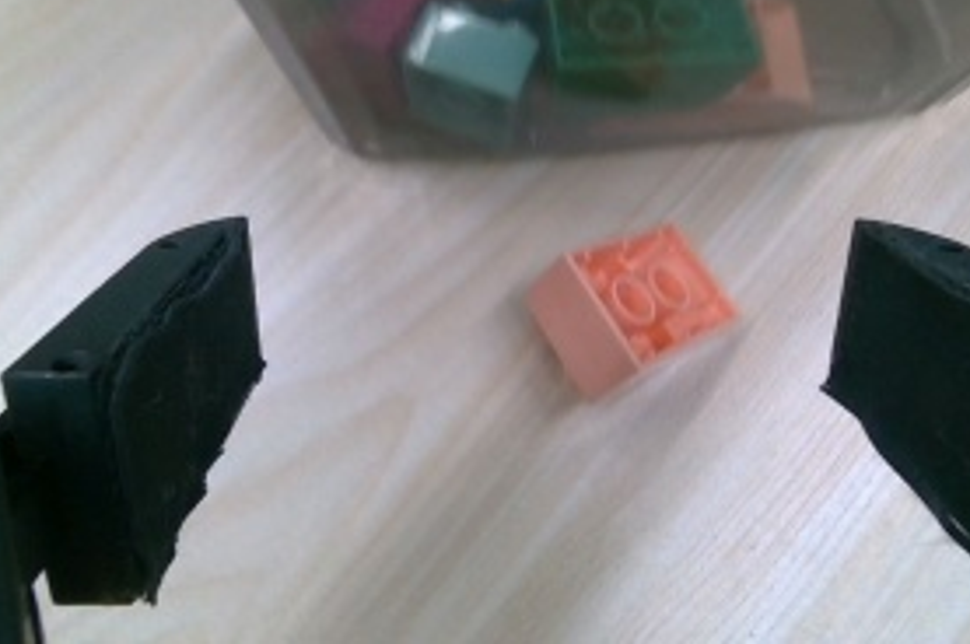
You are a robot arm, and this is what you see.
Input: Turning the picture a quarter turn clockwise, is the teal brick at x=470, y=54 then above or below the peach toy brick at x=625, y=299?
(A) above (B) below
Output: (A)
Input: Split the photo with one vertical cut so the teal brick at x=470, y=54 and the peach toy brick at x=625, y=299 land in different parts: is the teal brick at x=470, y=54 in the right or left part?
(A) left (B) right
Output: (A)
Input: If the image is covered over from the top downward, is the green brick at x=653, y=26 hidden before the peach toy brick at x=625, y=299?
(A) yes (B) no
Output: (A)
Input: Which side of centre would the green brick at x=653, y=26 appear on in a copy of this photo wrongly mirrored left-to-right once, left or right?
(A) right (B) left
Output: (B)
